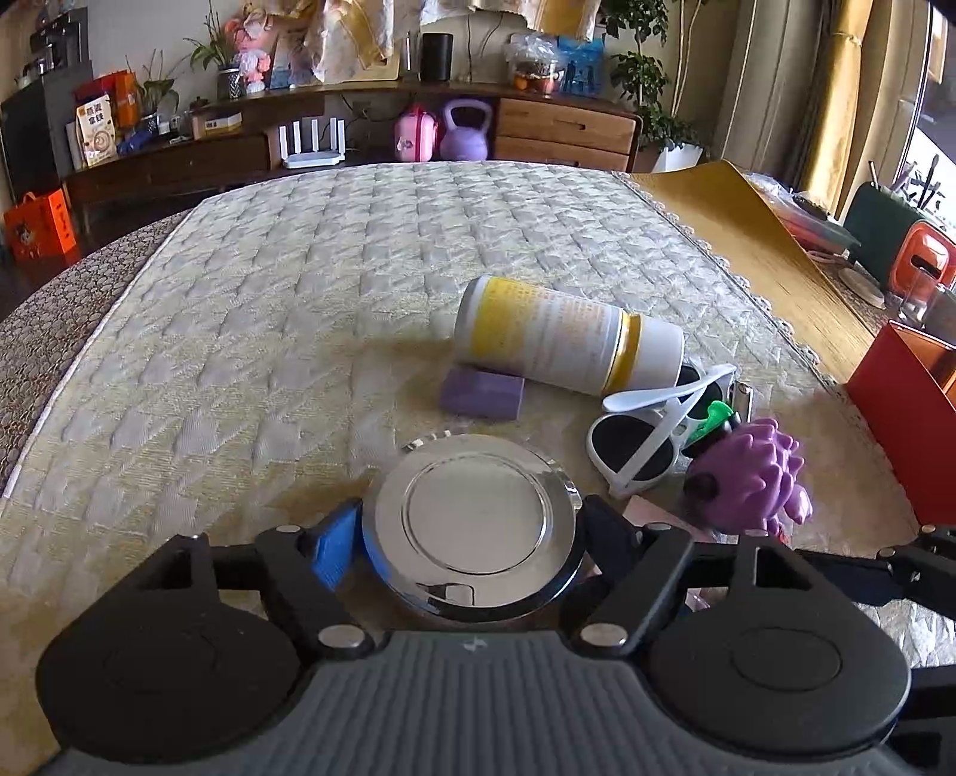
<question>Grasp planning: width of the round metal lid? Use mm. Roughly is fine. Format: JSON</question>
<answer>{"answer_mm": 69}</answer>
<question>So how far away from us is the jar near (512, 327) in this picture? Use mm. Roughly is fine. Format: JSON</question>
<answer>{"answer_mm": 201}</answer>
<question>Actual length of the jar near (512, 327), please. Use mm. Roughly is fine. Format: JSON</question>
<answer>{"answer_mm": 106}</answer>
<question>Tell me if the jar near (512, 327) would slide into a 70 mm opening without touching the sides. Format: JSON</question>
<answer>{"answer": true}</answer>
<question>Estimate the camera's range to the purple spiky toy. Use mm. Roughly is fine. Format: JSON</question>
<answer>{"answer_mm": 145}</answer>
